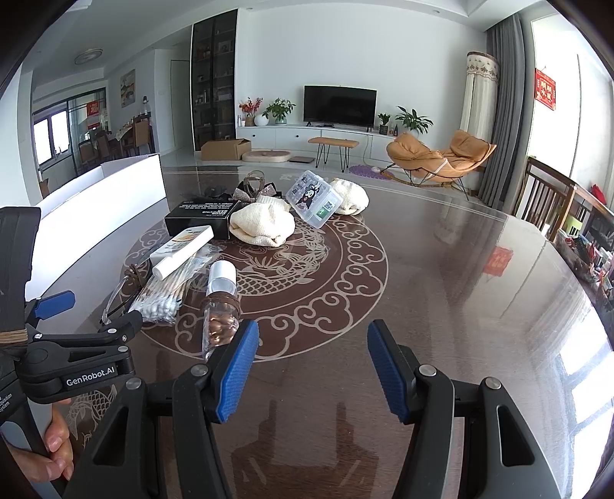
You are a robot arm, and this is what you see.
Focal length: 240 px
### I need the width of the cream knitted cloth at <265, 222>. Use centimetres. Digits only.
8.2

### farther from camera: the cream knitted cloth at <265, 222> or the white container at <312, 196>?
white container

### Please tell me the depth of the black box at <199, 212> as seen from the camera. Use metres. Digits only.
0.293

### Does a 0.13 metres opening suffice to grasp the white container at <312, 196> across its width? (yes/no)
yes

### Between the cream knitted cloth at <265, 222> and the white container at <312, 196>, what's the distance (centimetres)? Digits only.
8.3

